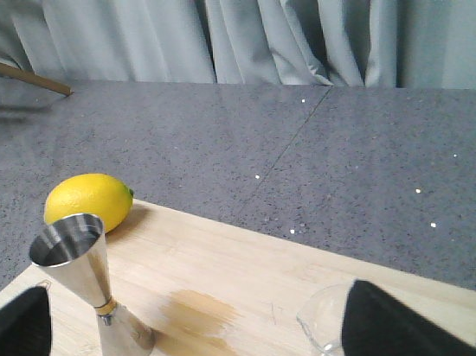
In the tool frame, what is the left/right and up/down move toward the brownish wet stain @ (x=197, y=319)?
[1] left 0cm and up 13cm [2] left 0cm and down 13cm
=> 2
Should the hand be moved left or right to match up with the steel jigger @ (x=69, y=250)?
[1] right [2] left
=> 2
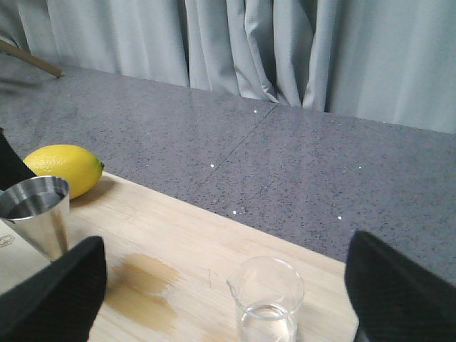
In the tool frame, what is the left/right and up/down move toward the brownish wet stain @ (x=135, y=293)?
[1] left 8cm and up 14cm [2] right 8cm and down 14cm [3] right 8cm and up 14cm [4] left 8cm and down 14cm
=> 4
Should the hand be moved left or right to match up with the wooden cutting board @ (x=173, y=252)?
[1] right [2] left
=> 2
